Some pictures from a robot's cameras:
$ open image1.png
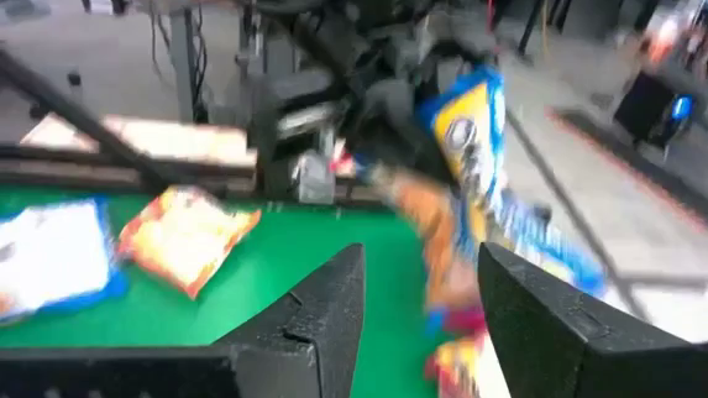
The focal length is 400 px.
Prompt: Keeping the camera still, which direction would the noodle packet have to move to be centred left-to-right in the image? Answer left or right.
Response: right

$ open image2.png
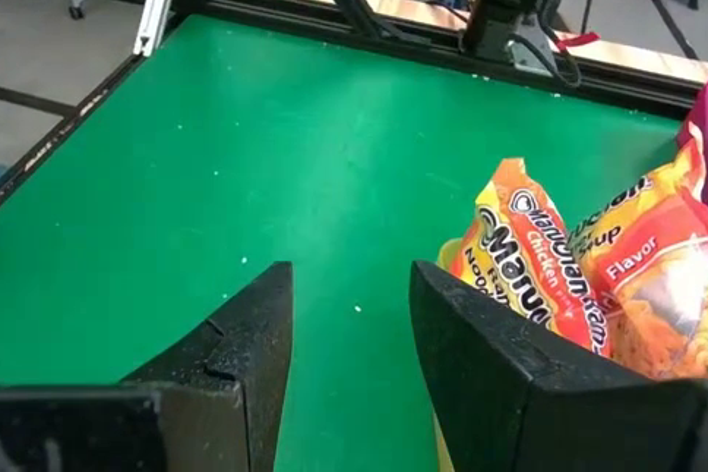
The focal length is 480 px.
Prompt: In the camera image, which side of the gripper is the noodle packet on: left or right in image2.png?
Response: right

